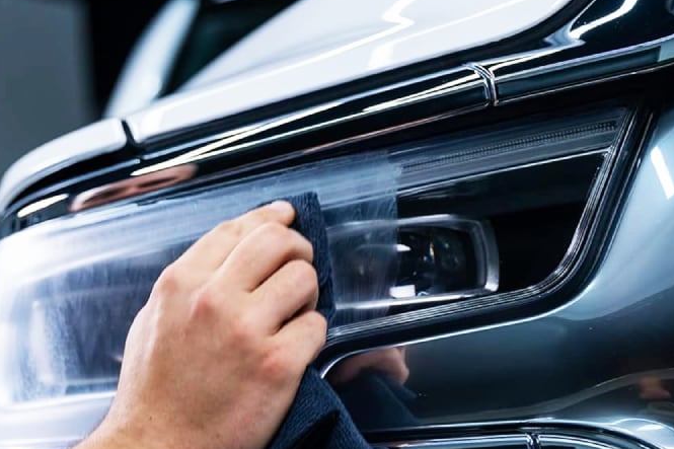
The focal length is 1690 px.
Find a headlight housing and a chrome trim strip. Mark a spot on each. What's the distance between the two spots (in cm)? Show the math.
Headlight housing: pixel (375, 247), depth ~ 115.4 cm
Chrome trim strip: pixel (337, 117), depth ~ 114.2 cm
Offset in the image plane ~ 9.4 cm
Depth offset = 115.4 - 114.2 = 1.2 cm
Total distance = sqrt(offset in the image plane**2 + depth offset**2) = sqrt(9.4**2 + 1.2**2) = 9.5 cm
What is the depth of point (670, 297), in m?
1.076
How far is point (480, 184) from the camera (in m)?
1.138
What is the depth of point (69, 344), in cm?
121.7
